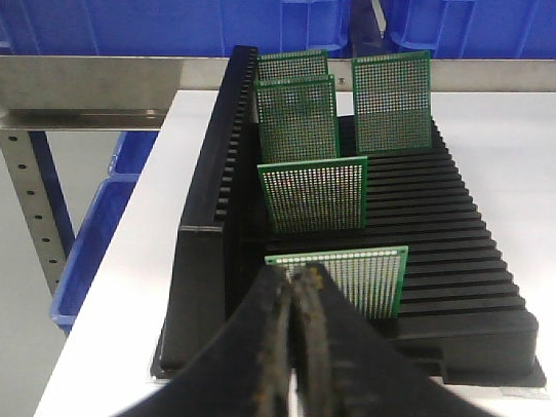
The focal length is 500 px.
Point (154, 378) is how far from point (271, 190)?
A. 121.9 cm B. 25.6 cm C. 11.7 cm D. 55.9 cm
-> C
I'd like to know the distance between point (529, 179) and point (329, 318).
A. 39.3 cm B. 60.3 cm
-> A
Do you think point (329, 318) or point (551, 289) is closer to the camera?
A. point (329, 318) B. point (551, 289)
-> A
Determine the distance from point (348, 352) to point (399, 387). In centimetres, please.
-> 1.1 cm
How far back from point (154, 378) is point (529, 179) along the optical axis?
A. 22.3 cm B. 15.3 cm C. 10.5 cm
-> B
how far away is point (399, 387) from the camera in this shot
A. 4.1 cm B. 6.9 cm
-> B
i need the depth for point (348, 352)
A. 4.3 cm B. 27.1 cm C. 14.7 cm D. 7.9 cm
-> D
What's the distance to point (271, 190) from the camera position?
A. 15.6 cm B. 29.0 cm
-> B
